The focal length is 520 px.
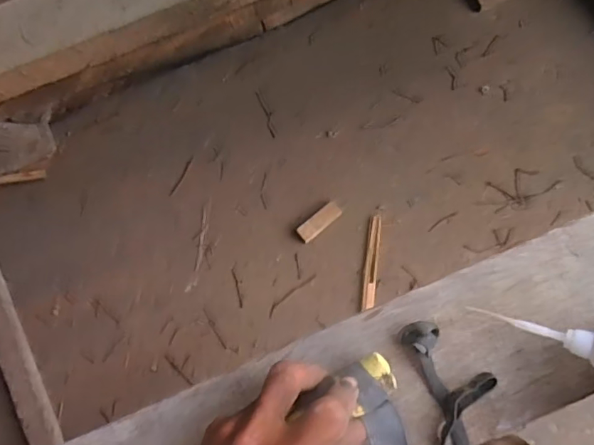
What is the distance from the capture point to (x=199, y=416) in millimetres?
382

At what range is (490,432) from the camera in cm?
35.6

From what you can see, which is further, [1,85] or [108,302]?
[108,302]

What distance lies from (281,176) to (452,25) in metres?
0.553

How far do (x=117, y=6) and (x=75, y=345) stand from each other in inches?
37.25

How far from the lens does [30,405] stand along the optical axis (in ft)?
3.698

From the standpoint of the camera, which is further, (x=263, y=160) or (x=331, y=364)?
(x=263, y=160)

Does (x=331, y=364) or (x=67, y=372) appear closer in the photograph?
(x=331, y=364)

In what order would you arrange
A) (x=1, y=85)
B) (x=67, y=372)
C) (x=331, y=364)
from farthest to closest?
(x=67, y=372)
(x=1, y=85)
(x=331, y=364)

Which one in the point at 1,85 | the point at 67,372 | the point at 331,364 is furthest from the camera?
the point at 67,372

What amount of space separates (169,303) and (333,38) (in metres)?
0.741

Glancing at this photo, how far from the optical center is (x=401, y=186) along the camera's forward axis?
1.196 metres

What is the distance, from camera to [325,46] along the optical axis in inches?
49.60

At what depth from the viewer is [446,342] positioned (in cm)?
37.1

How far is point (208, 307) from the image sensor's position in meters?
1.198

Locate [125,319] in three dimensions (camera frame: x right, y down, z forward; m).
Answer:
(-0.390, 0.221, 1.201)

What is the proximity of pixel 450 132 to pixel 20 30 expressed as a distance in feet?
3.249

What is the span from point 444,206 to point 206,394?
35.88 inches

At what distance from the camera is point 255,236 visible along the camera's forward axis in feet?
3.982

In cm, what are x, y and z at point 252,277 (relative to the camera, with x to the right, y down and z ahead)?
(-10.1, 12.7, 120.5)

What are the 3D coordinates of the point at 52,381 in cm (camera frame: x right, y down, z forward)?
(-53.5, 34.7, 116.0)

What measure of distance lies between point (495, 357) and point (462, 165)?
2.954 feet

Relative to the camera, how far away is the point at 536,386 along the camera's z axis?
0.359m
